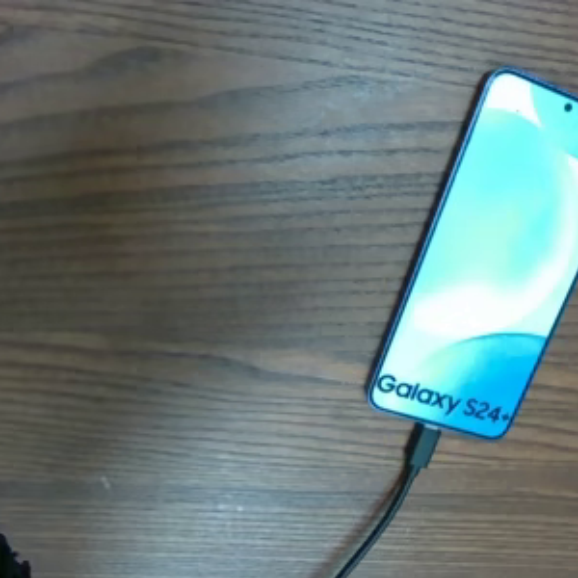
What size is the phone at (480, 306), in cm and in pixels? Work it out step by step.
Physical size ≈ 16.1 cm
Edge pixels: (431, 425), (568, 96)
Apparent size = √((568 - 431)² + (425 - 96)²) = 356 px
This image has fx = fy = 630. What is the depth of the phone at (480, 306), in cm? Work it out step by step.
Distance = focal length · physical size / apparent size = 630 · 16.1 / 356 = 28.5 cm
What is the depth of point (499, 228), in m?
0.282
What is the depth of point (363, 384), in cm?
30.5
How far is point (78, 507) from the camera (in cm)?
30.4
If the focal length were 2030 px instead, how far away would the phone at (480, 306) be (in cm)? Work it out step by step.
Distance = focal length · physical size / apparent size = 2030 · 16.1 / 356 = 91.8 cm
